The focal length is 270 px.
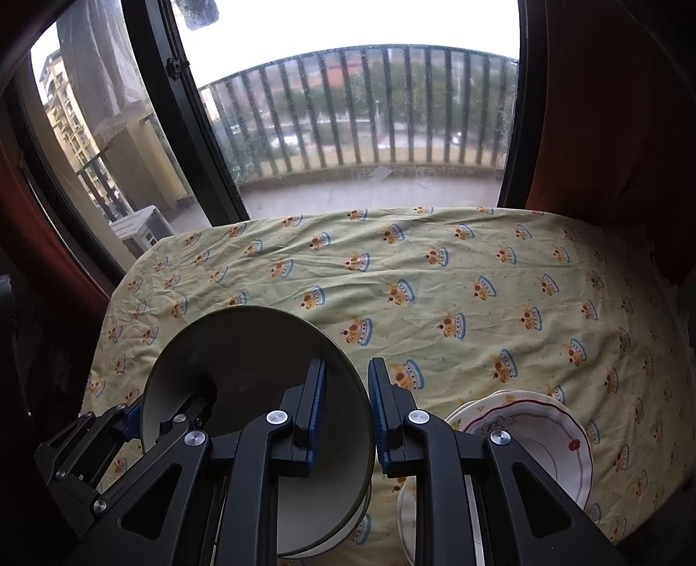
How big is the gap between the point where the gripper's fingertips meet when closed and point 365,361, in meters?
0.173

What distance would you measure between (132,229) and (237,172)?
114.3cm

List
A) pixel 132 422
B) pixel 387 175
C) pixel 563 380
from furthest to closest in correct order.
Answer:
pixel 387 175
pixel 563 380
pixel 132 422

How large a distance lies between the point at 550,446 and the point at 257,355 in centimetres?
27.6

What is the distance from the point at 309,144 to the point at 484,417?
610 mm

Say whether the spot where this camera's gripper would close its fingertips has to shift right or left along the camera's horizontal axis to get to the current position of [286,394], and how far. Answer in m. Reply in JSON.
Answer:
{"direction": "left", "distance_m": 0.023}

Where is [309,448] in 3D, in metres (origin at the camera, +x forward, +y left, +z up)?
(0.070, 0.011, -0.044)

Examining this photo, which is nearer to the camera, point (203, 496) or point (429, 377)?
point (203, 496)

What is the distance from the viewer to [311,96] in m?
0.442

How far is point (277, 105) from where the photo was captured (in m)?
0.458

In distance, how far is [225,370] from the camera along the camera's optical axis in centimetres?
13.6

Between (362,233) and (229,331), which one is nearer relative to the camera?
(229,331)

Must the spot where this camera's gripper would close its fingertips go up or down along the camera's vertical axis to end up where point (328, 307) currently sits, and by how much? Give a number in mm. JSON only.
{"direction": "up", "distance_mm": 26}

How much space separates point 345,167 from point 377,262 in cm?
33.4

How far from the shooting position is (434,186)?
605mm

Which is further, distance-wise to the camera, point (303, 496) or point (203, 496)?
point (303, 496)

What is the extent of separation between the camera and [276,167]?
0.595m

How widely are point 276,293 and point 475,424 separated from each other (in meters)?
0.302

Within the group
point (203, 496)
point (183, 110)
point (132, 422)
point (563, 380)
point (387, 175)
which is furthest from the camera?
point (387, 175)

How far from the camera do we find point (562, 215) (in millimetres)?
381

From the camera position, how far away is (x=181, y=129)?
42.2cm

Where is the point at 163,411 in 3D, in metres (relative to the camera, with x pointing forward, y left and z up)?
(0.113, 0.101, -0.062)

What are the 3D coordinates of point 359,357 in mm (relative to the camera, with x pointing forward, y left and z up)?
(302, -16, -67)

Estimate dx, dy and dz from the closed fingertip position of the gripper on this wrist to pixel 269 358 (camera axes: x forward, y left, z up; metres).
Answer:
(0.003, 0.040, 0.005)

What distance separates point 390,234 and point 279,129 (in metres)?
0.373

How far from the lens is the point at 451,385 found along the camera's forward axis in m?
0.265

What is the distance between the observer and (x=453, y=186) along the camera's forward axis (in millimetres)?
594
